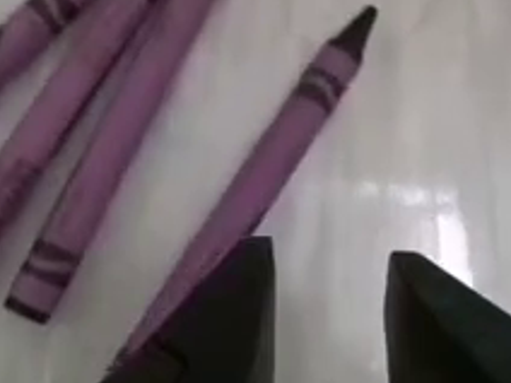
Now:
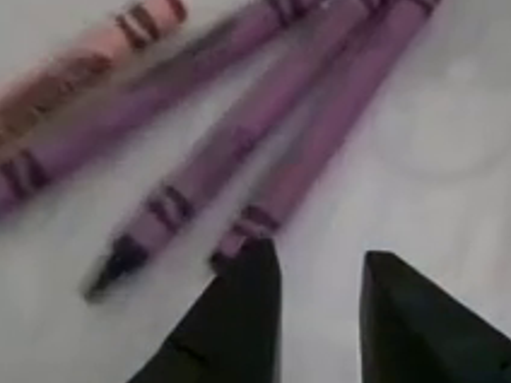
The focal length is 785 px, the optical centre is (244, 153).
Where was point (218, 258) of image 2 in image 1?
[12, 303]
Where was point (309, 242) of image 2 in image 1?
[125, 255]
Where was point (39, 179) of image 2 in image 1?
out of view
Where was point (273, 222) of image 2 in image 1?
[70, 256]
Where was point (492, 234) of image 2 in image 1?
[324, 211]
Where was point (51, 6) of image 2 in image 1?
out of view
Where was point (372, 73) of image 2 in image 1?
[159, 69]
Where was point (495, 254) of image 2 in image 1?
[327, 231]
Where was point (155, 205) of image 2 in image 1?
out of view
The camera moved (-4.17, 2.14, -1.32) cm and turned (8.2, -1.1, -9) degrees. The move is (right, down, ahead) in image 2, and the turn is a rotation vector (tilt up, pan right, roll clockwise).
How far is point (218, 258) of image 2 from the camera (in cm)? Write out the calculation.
Same point in image 1: (12, 303)
Lens distortion: small
Corrected for the turn = (12, 303) rotated by (-8.2, 1.1, 9) degrees = (-10, 383)
Shift in x = -10 - 218 = -228 px
Pixels from centre = -10 - 244 = -254 px
Depth = (focal length * move right - pixels from centre * move ahead) / shift = (785 * (-4.17) - (-254) * (-1.32)) / (-228) = (-3273.45 - 335.28) / (-228) = -3608.73 / (-228) = 15.8 cm
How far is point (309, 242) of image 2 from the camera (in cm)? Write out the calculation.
Same point in image 1: (125, 255)
Lens distortion: small
Corrected for the turn = (125, 255) rotated by (-8.2, 1.1, 9) degrees = (113, 352)
Shift in x = 113 - 309 = -196 px
Pixels from centre = 113 - 244 = -131 px
Depth = (focal length * move right - pixels from centre * move ahead) / shift = (785 * (-4.17) - (-131) * (-1.32)) / (-196) = (-3273.45 - 172.92) / (-196) = -3446.37 / (-196) = 17.6 cm
